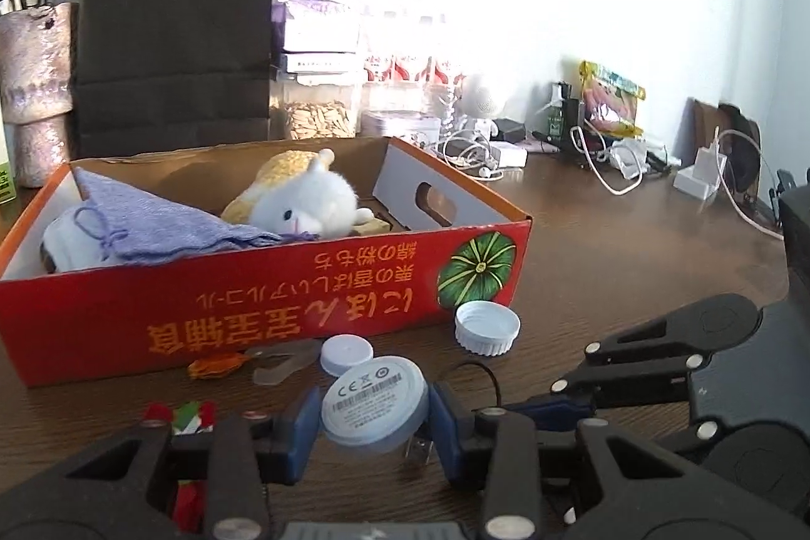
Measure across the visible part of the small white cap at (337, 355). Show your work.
Physical size: about 3.0 cm
Edges: (321, 365), (366, 339)
Size in pixels = sqrt((366 - 321)^2 + (365 - 339)^2) = 52 px
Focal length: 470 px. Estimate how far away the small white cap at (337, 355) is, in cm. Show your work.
Distance from the camera = focal length * physical size / size in pixels = 470 * 3.0 / 52 = 27.1 cm
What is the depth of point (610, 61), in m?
0.837
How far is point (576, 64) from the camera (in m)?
0.816
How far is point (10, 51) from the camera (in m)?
0.389
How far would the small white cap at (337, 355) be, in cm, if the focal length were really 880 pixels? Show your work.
Distance from the camera = focal length * physical size / size in pixels = 880 * 3.0 / 52 = 50.8 cm
